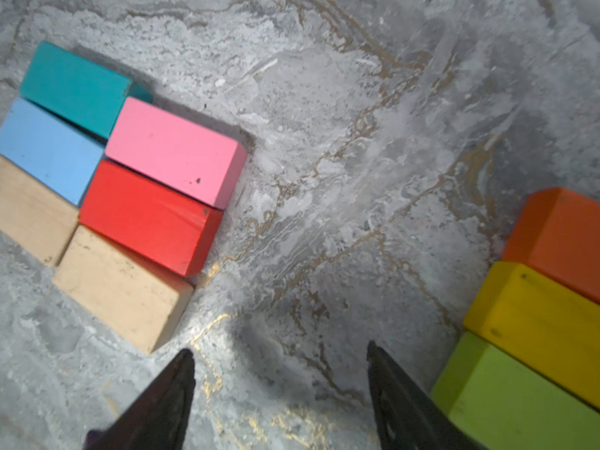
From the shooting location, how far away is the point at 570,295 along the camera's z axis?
0.095 metres

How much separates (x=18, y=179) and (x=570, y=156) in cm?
24.8

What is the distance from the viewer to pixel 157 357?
117mm

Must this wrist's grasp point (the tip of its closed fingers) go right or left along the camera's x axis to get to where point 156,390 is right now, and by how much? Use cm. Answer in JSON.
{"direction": "left", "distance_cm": 3.5}

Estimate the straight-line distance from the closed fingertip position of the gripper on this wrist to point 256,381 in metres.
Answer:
0.028

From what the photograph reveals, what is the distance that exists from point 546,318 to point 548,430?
0.111 ft

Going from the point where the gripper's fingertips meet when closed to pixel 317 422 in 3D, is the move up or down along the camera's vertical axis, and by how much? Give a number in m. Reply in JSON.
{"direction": "down", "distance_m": 0.031}

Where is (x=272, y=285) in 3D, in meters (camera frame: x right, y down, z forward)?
(-0.013, 0.026, 0.116)

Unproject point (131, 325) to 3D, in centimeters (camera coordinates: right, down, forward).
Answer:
(-7.3, 4.0, 10.4)

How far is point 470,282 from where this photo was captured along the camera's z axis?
11.1 centimetres

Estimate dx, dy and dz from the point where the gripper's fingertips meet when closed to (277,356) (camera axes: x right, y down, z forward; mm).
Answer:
(-4, 6, 18)

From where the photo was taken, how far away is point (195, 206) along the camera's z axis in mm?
105

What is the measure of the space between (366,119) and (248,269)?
8.5 cm

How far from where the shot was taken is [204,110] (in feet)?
0.402

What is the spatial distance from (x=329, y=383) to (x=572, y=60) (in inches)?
6.52

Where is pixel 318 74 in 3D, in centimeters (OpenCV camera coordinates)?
(0.9, -6.7, 12.0)

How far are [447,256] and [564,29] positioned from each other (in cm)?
10.5

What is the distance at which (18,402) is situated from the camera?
118 mm

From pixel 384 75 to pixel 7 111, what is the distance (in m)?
0.205

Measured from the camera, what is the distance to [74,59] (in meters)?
0.112

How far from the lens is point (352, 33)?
12.1cm

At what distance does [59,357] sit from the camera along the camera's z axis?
11.9cm
